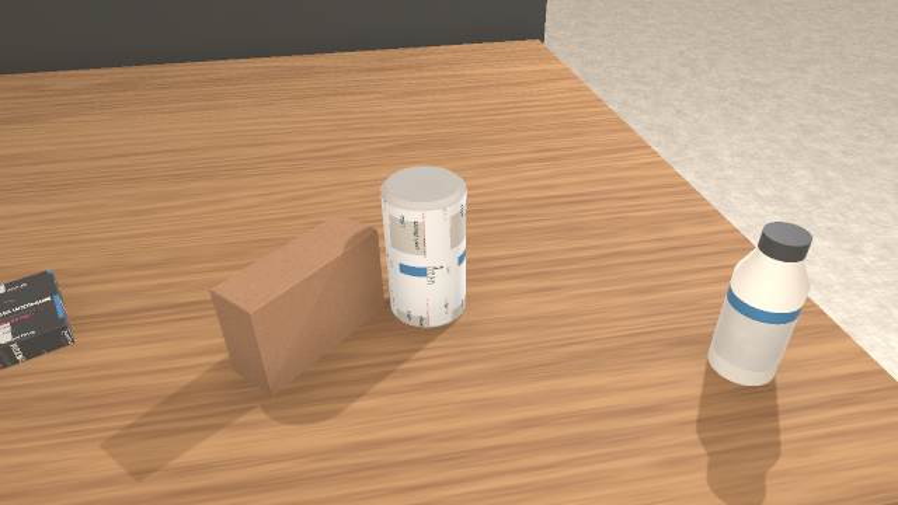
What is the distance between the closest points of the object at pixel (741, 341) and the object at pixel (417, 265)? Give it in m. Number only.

0.199

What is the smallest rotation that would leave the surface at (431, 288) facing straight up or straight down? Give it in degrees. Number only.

90

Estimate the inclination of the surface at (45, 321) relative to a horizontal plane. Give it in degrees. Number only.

0

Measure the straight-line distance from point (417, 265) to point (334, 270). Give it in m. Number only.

0.063

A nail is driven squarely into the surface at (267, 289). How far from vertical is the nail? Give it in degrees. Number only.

0

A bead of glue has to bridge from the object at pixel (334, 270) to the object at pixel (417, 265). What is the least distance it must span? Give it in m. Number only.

0.005

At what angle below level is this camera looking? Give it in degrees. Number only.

35

